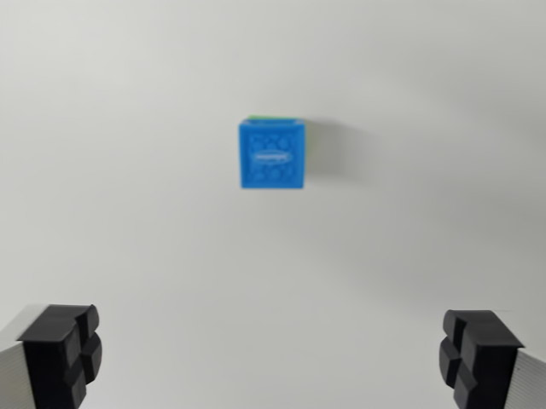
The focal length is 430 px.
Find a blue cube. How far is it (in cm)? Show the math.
Pixel: (271, 144)
Endpoints: (241, 153), (304, 153)
Apparent span = 304 - 241 = 63 px
Physical span ≈ 5.2 cm
Depth = focal length · physical span / apparent span = 430 · 5.2 / 63 = 35.5 cm
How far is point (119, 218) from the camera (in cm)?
47.5
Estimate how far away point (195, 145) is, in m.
0.453
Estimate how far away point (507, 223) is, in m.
0.476
